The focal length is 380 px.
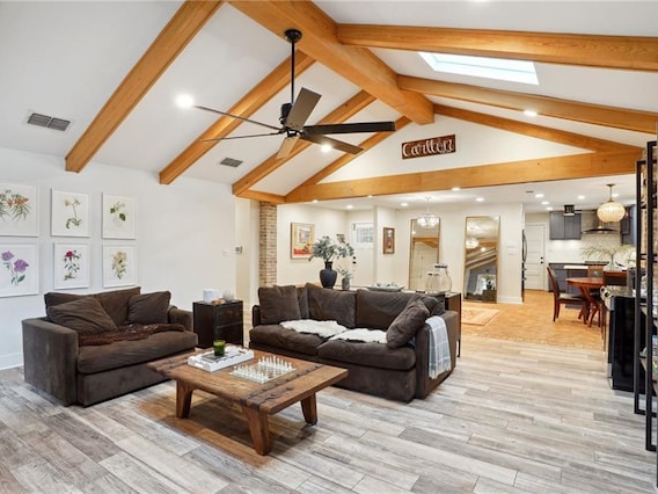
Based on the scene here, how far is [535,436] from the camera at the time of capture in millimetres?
2707

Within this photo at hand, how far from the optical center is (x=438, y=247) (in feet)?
32.0

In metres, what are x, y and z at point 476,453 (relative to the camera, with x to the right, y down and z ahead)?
(0.98, 1.37, 2.49)

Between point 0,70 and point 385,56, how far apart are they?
11.9ft

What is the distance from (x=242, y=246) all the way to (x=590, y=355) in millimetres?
6696

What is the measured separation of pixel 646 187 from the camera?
2501 millimetres

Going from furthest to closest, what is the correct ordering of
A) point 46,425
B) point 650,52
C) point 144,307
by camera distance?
point 144,307 > point 46,425 > point 650,52

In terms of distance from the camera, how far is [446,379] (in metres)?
3.88

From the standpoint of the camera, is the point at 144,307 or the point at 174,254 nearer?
the point at 144,307

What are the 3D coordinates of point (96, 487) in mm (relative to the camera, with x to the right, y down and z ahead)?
(-1319, 1368, 2209)

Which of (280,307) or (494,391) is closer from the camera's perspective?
(494,391)

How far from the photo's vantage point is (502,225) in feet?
29.5

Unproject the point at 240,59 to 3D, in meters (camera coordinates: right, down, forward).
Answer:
(-0.95, -2.02, 4.13)

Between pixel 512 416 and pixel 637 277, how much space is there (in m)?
1.45

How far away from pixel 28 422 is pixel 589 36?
4874 mm

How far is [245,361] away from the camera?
316cm

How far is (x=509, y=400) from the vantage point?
3.33 metres

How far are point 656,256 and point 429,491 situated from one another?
2.05 metres

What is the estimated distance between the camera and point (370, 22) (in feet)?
10.5

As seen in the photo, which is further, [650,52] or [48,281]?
[48,281]

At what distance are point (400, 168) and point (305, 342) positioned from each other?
155 inches

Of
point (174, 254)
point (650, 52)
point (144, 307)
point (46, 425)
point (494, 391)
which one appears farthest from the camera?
point (174, 254)

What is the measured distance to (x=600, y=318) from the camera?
5.70 m
